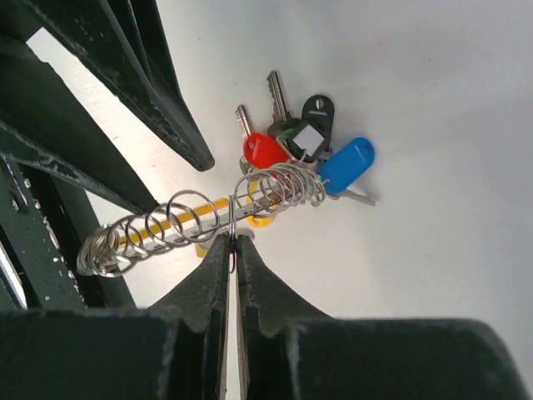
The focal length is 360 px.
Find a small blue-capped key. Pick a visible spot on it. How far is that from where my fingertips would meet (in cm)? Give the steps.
Where the fingertips would meet: pixel (232, 241), depth ~ 14.9 cm
Small blue-capped key: pixel (347, 164), depth ~ 23.0 cm
Ahead = object depth - fingertip depth = 23.0 - 14.9 = 8.1 cm
Right of the fingertips ~ 7.3 cm
Down from the fingertips ~ -4.0 cm
Straight-line distance = sqrt(ahead**2 + right**2 + down**2) = sqrt(8.1**2 + 7.3**2 + (-4.0)**2) = 11.6 cm
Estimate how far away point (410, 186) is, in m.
0.25
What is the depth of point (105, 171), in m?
0.12
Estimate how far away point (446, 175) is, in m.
0.24
